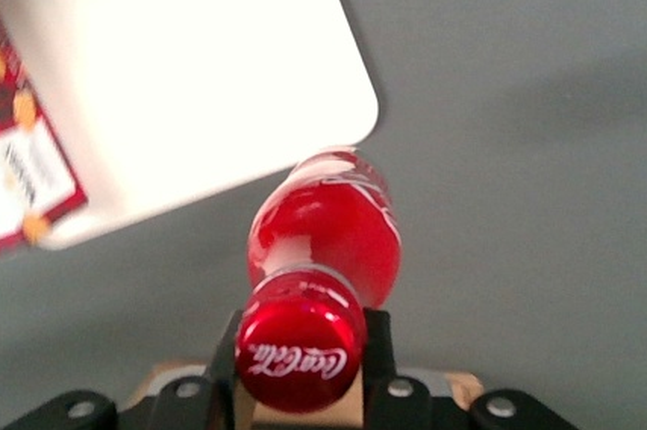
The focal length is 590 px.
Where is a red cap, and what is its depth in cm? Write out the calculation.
Pixel: (299, 345)
Opposite edges: (283, 410), (319, 267)
Size in the image = √((319 − 283)² + (410 − 267)²) = 147 px
True size ≈ 3.1 cm
Depth = focal length × true size / size in the image = 590 × 3.1 / 147 = 12.4 cm
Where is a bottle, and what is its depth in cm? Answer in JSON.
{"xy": [323, 239], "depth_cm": 17.0}
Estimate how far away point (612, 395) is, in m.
0.564
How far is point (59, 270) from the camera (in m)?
0.567
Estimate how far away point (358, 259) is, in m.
0.173
